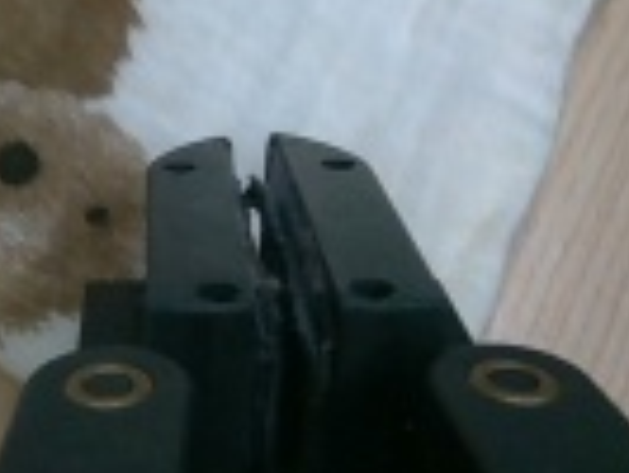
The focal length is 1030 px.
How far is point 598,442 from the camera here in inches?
2.76

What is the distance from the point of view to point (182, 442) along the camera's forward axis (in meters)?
0.067

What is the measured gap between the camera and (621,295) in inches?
5.23

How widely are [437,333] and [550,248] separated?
55mm

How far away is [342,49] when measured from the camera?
0.129m

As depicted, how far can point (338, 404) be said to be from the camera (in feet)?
0.263

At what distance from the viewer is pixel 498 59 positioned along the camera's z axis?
0.449 ft

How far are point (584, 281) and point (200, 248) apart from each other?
0.062 m

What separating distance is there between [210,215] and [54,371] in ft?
0.074

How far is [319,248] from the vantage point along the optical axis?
87 millimetres

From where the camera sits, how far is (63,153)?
0.371ft

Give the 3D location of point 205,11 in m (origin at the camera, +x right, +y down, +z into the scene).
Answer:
(-0.014, -0.027, 0.124)

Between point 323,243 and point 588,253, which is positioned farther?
point 588,253

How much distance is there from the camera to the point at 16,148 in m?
0.111

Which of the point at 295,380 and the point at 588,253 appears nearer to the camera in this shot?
the point at 295,380

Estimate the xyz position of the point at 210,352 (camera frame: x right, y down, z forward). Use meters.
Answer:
(-0.008, 0.009, 0.078)

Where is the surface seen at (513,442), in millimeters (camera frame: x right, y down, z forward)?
(13, 13, 69)

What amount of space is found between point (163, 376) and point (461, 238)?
0.199ft

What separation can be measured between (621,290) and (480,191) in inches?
0.85
